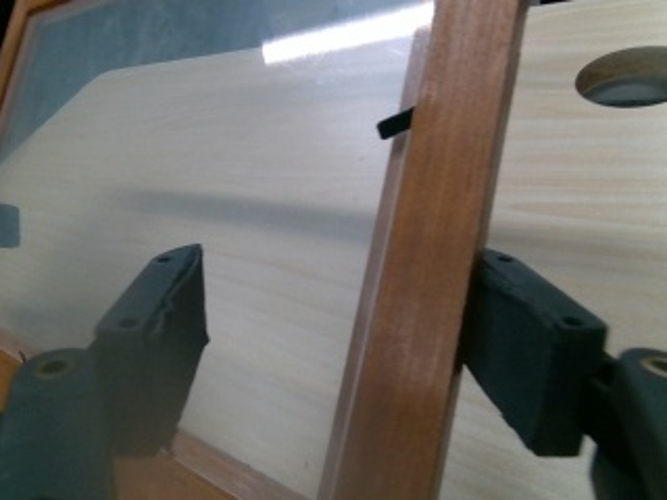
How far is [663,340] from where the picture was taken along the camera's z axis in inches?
6.00

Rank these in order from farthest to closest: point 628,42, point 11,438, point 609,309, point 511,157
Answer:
point 628,42 > point 511,157 > point 609,309 > point 11,438

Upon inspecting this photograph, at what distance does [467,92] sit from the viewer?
8.9 cm

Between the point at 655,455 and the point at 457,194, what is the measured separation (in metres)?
0.05

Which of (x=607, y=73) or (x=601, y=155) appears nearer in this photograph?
(x=601, y=155)

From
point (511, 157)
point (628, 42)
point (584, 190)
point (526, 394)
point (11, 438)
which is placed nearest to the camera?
point (11, 438)

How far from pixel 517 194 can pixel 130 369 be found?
0.19 meters

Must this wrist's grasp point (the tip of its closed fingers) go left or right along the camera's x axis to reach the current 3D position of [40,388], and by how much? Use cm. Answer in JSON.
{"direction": "left", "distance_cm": 3.8}

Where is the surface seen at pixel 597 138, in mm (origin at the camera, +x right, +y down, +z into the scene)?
(118, -50, 215)

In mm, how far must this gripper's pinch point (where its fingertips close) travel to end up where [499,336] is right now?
44

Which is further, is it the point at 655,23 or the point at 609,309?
the point at 655,23

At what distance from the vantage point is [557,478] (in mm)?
137

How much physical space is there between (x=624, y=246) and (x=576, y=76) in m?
0.12

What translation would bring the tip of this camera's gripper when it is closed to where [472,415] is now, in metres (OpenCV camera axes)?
(0.047, 0.048, 0.042)

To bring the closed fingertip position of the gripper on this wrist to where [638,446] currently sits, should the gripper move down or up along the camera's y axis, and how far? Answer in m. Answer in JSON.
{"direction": "down", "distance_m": 0.018}

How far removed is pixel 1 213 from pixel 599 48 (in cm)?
32.7

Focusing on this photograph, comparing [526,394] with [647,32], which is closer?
[526,394]

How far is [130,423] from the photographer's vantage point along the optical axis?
0.215 feet

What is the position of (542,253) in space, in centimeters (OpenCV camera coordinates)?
(8.2, 0.1, 18.6)

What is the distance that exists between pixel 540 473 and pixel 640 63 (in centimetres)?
21.4

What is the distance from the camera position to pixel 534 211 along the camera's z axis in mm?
200

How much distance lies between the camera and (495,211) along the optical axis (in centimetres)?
20.7

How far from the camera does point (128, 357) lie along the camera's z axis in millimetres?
66

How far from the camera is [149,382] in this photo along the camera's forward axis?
66 mm

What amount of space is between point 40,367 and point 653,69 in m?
0.29

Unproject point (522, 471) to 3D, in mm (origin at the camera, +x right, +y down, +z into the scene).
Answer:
(56, 66, 140)

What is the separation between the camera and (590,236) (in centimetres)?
18.4
